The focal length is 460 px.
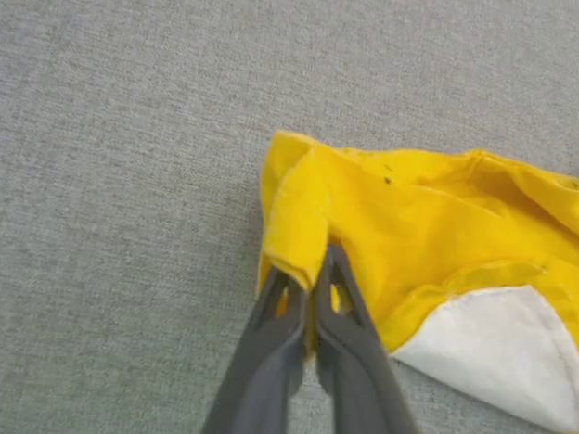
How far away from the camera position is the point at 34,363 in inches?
5.07

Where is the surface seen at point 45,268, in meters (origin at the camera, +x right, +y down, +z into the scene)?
(-0.074, 0.016, 0.136)

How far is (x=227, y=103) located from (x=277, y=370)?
11.9 cm

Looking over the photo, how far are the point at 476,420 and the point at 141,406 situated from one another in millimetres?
118

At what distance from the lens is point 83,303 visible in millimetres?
137

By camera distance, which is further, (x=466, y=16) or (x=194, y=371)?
(x=466, y=16)

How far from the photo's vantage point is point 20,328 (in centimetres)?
13.0

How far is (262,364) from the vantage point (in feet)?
0.238

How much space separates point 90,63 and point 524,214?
0.586 feet

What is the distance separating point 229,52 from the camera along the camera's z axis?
0.576 ft

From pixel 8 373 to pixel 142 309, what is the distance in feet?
0.131

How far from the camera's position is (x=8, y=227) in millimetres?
136

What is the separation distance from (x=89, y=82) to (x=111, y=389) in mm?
102

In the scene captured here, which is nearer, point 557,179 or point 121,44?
point 121,44

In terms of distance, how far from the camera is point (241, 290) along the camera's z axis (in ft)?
0.498

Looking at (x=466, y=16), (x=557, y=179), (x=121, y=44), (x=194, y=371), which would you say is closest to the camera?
(x=194, y=371)

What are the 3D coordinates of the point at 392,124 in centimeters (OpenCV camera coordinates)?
(4.3, -3.9, 18.9)

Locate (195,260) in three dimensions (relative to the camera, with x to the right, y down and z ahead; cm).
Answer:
(-3.1, 1.4, 15.0)

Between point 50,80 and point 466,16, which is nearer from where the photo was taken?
point 50,80

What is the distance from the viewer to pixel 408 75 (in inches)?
7.87

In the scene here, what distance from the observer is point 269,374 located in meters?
0.071

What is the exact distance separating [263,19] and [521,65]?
0.134 m

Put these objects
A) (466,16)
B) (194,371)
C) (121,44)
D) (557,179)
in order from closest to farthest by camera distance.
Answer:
(194,371), (121,44), (557,179), (466,16)
